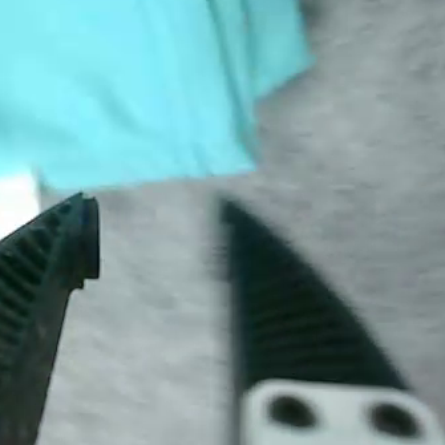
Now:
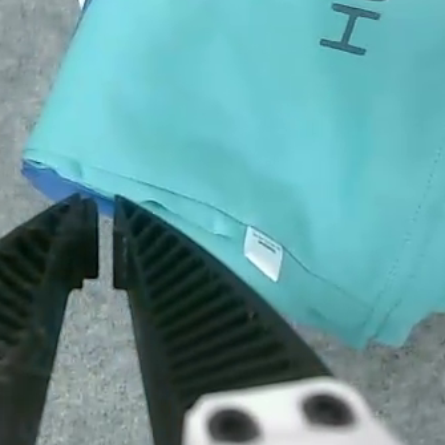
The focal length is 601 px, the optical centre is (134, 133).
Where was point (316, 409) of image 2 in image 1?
on the gripper
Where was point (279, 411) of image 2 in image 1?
on the gripper
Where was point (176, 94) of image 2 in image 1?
out of view
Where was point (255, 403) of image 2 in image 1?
on the gripper
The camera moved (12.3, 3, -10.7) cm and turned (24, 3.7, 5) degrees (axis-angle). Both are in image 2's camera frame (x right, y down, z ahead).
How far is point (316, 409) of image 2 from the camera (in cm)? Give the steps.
In image 1: it moves with the camera, so can't triangulate
Depth ≈ 7.9 cm
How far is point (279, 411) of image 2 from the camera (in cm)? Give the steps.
In image 1: it moves with the camera, so can't triangulate
Depth ≈ 7.6 cm
